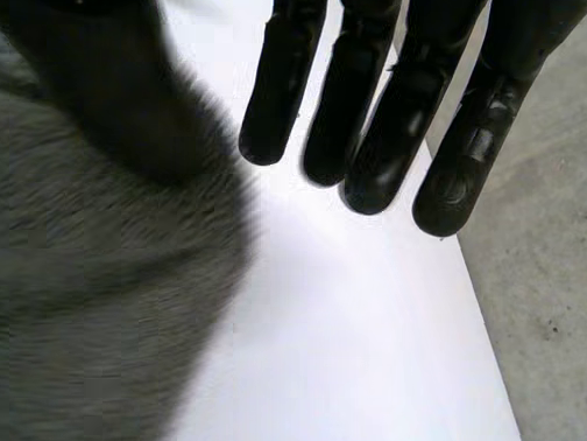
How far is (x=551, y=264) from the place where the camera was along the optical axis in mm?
530

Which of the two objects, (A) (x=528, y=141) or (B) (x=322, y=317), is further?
(A) (x=528, y=141)

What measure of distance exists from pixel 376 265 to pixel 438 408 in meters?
0.150

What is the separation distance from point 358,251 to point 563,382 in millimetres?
300

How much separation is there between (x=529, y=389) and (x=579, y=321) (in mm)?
101

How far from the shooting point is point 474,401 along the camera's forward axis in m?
0.489

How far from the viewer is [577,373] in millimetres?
504

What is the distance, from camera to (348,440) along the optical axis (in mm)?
338

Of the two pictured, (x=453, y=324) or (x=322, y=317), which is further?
(x=453, y=324)

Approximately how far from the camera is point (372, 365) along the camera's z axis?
395 millimetres

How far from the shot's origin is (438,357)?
474 mm

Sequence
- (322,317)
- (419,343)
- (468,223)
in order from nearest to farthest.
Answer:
(322,317)
(419,343)
(468,223)

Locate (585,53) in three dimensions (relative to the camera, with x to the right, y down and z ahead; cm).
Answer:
(33.7, -19.3, 52.0)

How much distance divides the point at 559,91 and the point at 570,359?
0.313 metres

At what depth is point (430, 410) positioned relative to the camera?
1.404 feet

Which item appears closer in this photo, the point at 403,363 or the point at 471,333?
the point at 403,363

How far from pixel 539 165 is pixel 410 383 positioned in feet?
1.027

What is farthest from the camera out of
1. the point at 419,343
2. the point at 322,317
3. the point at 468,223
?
the point at 468,223

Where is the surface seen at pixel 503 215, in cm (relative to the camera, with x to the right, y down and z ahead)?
(26.5, -0.7, 57.2)

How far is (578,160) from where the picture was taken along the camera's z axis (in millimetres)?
518

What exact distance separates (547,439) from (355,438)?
0.317 m

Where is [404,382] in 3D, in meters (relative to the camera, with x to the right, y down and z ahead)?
(0.102, 0.148, 0.417)

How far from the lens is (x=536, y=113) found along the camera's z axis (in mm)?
553
